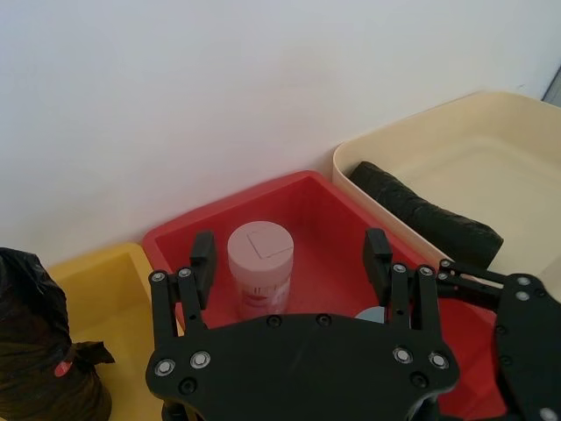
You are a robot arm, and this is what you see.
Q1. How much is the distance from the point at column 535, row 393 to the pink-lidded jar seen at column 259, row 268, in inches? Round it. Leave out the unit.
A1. 6

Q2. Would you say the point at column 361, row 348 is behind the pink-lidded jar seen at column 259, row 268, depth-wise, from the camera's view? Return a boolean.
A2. False

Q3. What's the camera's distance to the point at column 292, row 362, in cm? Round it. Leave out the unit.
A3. 10

